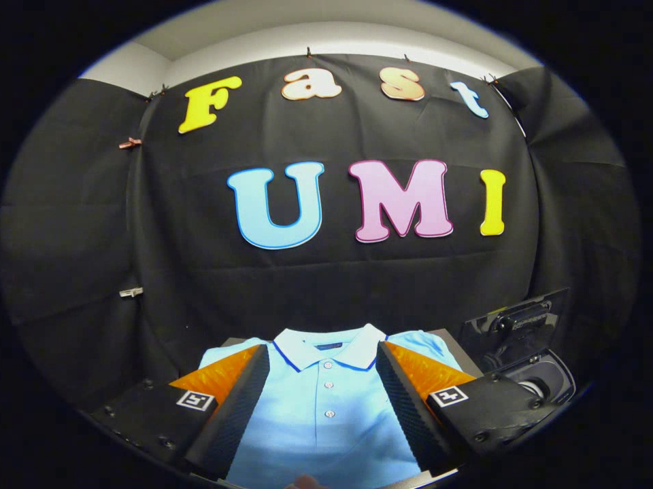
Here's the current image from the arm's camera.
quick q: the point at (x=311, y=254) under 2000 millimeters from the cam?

yes

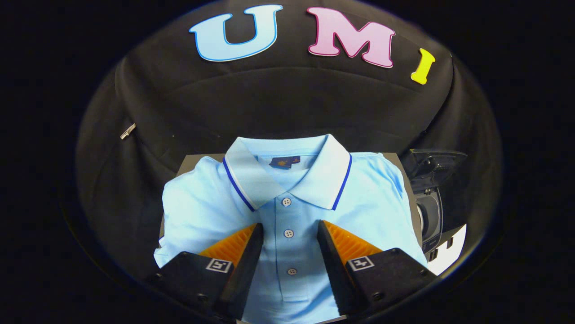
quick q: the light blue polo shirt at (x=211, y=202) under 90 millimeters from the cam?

no

